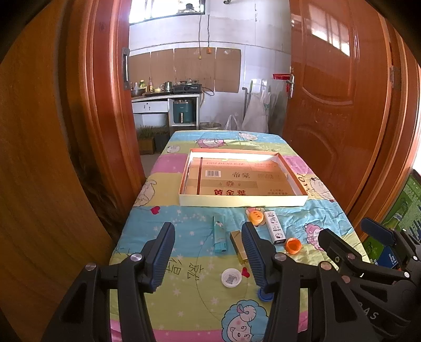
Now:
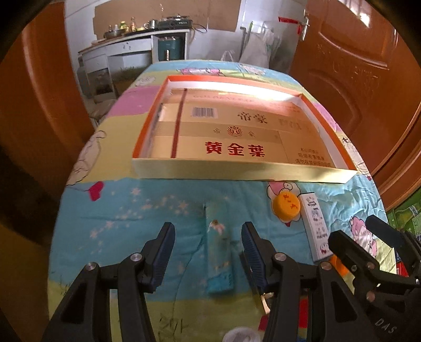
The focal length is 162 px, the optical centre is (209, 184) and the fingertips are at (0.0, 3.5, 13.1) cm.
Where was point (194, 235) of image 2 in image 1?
[208, 229]
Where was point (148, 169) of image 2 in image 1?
[185, 201]
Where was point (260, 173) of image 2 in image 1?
[242, 203]
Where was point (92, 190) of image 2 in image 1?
[153, 209]
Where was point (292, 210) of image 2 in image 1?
[257, 218]
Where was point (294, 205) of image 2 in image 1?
[259, 216]
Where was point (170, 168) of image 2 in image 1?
[196, 201]
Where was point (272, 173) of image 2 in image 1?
[249, 203]
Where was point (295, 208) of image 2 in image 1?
[260, 217]
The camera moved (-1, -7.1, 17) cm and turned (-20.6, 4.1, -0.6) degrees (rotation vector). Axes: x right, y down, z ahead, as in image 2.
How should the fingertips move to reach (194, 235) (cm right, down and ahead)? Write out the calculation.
Match in image 1: (208, 229)
Lens distortion: small
Corrected for the turn = (208, 229) rotated by (20.6, -4.1, 0.6) degrees = (196, 170)
Parallax in y = 170 - 235 = -65 px
Pixels from centre = 170 - 184 = -14 px
Depth = (focal length · move down - pixels from centre · move ahead) / parallax = (162 · (-7.1) - (-14) · 17) / (-65) = (-1150.2 - (-238)) / (-65) = -912.2 / (-65) = 14.0 cm
Right of the camera ≈ -1.3 cm
Down from the camera ≈ 4.6 cm
From the fingertips = (right, down, depth) - fingertips = (-1.3, 4.6, 14.0) - (0.0, 3.5, 13.1) = (-1.3, 1.1, 0.9) cm
Would closing now pinch that exact spot? maybe
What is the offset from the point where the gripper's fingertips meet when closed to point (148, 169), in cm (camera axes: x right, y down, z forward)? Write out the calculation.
Match in image 1: (185, 201)
Lens distortion: too large to triangulate
Estimated depth ≈ 15.3 cm
Right of the camera ≈ -6.1 cm
Down from the camera ≈ -1.4 cm
From the fingertips = (right, down, depth) - fingertips = (-6.1, -1.4, 15.3) - (0.0, 3.5, 13.1) = (-6.1, -4.9, 2.2) cm
Would closing now pinch that exact spot? no
